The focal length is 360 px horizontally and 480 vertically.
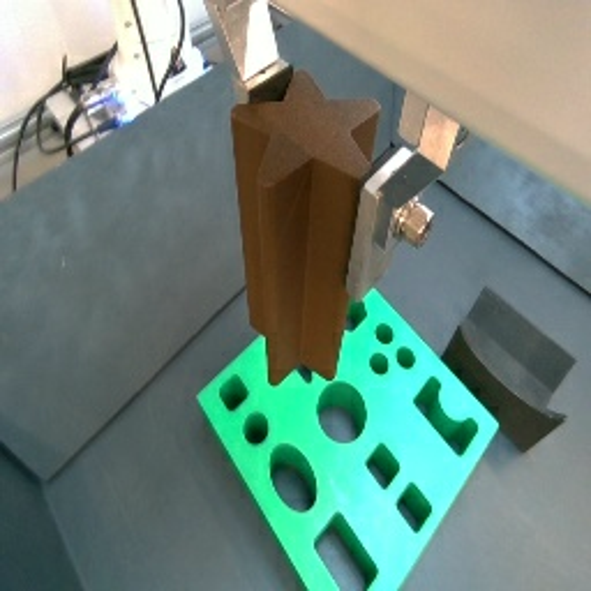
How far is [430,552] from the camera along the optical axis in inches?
14.66

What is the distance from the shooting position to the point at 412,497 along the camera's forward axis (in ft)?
1.207

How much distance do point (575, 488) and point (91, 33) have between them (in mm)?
931

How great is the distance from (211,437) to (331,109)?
0.356 meters

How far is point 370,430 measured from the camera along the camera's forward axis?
37.8 cm

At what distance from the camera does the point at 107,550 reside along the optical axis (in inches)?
14.47

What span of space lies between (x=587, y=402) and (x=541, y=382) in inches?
2.36

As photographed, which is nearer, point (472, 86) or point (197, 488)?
point (472, 86)

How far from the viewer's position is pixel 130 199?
1.212 feet

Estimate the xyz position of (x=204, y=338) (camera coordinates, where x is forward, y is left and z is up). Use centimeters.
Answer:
(48.3, 11.2, -4.0)

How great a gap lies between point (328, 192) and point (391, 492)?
0.298m

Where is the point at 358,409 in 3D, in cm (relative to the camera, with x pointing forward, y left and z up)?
(41.2, -8.0, -9.6)

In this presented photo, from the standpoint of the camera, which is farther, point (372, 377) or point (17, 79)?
point (17, 79)

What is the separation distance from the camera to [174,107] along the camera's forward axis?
1.246 feet

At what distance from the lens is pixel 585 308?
51.2cm

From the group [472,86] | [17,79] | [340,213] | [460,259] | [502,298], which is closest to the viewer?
[472,86]

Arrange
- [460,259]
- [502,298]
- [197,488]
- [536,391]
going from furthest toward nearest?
[460,259], [502,298], [536,391], [197,488]

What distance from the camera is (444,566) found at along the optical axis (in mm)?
367

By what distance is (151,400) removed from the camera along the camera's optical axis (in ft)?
1.449

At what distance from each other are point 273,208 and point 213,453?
1.141ft

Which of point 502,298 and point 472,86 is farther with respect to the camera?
point 502,298

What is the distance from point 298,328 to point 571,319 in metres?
0.518

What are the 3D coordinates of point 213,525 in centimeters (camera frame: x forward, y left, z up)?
(38.1, 7.9, -18.1)
